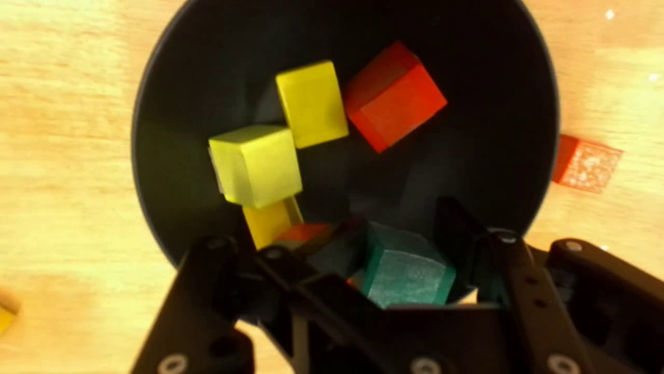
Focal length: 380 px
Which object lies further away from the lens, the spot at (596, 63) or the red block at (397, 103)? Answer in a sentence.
The spot at (596, 63) is further away.
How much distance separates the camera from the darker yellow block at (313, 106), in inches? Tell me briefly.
Maybe 7.5in.
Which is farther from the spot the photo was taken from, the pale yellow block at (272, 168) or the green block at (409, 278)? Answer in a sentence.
The pale yellow block lies farther out.
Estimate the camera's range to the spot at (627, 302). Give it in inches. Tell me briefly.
Roughly 3.9in.
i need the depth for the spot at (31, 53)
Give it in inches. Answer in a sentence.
That's 7.1in.
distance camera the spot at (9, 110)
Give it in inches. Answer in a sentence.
It's about 7.4in away.
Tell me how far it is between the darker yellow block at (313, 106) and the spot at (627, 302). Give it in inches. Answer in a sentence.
It's about 5.7in.
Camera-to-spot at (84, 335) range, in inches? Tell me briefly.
Estimated at 9.4in.
